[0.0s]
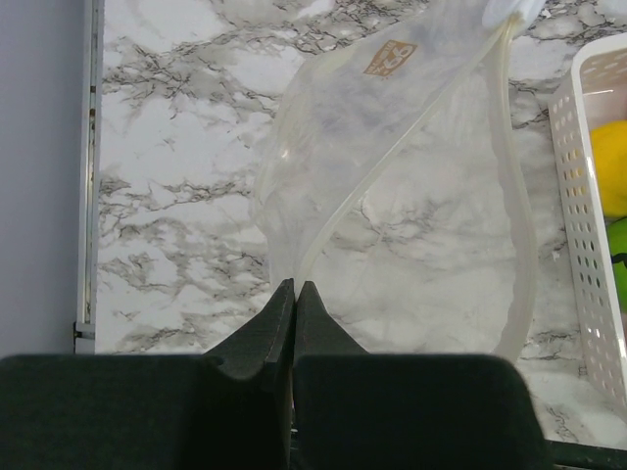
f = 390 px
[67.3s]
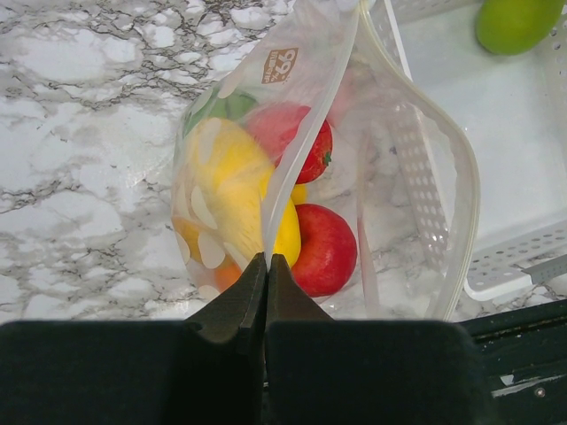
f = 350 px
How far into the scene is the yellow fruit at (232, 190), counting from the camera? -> Around 21.5 cm.
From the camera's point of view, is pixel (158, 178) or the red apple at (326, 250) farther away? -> Pixel (158, 178) lies farther out.
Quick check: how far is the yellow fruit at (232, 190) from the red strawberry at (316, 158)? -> Around 7.5 cm.
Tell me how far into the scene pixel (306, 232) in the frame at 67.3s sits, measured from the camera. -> Somewhere near 25.9 cm.
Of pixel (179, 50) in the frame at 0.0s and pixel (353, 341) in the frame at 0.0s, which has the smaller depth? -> Pixel (353, 341) in the frame at 0.0s is the nearer one.
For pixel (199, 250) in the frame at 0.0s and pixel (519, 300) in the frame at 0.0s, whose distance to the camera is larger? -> Pixel (199, 250) in the frame at 0.0s lies farther out.
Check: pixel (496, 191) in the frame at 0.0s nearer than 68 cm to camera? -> yes
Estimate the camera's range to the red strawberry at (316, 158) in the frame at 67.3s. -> That's 25.6 cm.
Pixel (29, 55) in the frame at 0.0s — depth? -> I'd estimate 40.6 cm.
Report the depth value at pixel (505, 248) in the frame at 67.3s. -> 38.2 cm from the camera.
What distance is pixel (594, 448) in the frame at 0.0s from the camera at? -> I'd estimate 35.6 cm.
